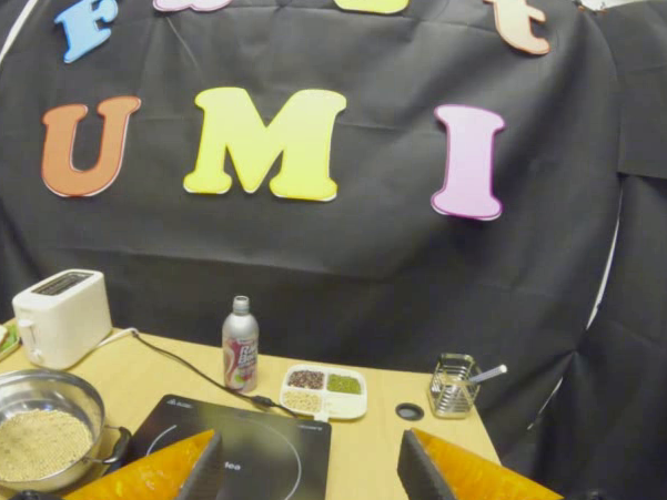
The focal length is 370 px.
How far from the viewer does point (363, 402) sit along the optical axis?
58.2 cm

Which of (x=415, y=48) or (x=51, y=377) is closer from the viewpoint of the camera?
(x=51, y=377)

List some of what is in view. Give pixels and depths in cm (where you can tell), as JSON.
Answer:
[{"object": "divided dish", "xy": [324, 391], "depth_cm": 60.9}, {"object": "wire holder", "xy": [453, 386]}, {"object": "bottle", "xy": [240, 343], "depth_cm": 57.0}, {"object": "toaster", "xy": [61, 317], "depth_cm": 52.8}, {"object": "pot", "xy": [36, 430], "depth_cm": 32.9}]

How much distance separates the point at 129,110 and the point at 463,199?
2.751ft

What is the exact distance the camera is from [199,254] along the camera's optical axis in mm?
803

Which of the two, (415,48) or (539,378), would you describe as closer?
(415,48)

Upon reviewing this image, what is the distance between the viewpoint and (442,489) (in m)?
0.084

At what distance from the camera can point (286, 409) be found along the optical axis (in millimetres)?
538

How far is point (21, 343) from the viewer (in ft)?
1.867

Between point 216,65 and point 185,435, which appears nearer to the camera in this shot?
point 185,435

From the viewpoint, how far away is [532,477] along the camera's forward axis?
77.9 centimetres

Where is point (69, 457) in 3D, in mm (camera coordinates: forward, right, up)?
(305, -360, -304)

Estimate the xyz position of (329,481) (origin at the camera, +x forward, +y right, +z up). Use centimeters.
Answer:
(38.8, 0.0, -35.1)

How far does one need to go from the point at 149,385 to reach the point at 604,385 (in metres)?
1.072

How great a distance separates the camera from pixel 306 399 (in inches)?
22.79

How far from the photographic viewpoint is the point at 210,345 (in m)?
0.843

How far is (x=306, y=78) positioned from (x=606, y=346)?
1046 millimetres

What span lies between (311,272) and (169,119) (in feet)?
1.798
